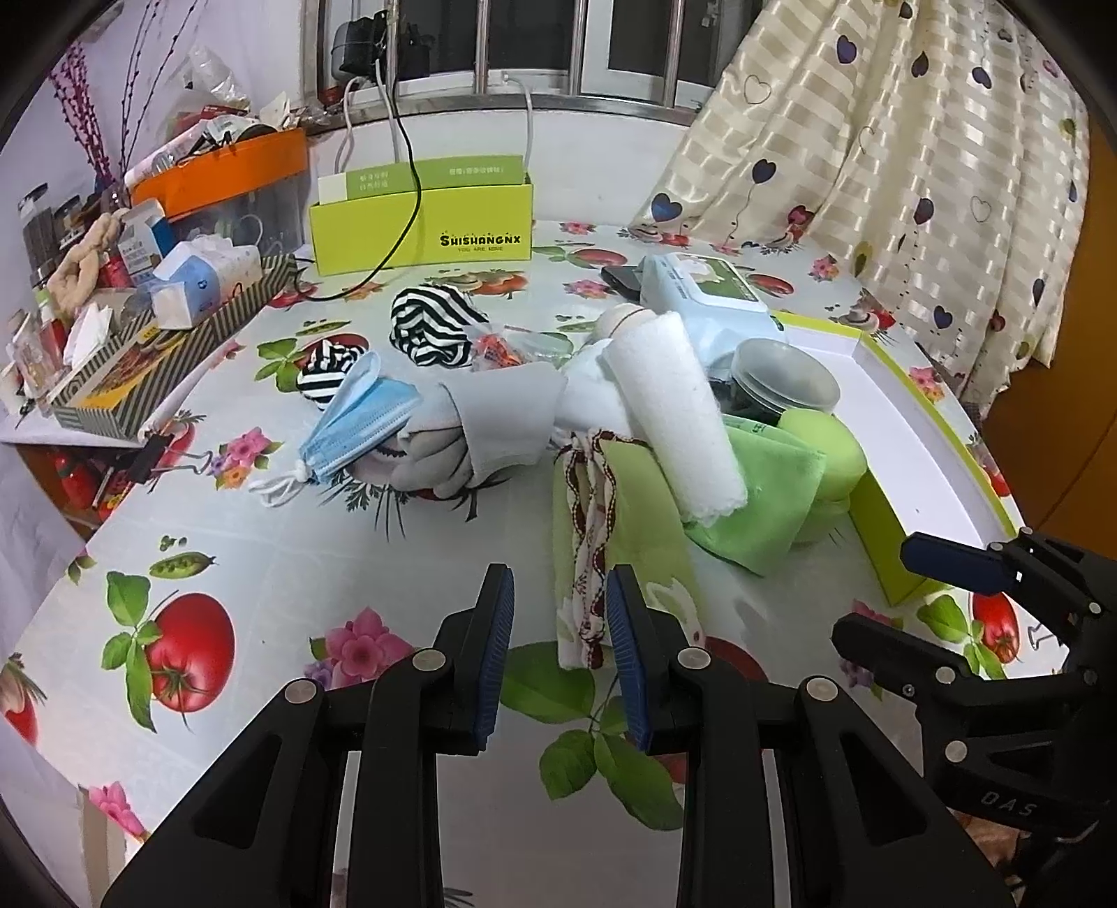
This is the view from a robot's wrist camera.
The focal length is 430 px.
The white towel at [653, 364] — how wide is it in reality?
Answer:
3.7 cm wide.
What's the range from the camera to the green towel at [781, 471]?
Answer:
17.0 cm from the camera.
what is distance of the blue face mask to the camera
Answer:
Roughly 22.8 cm.
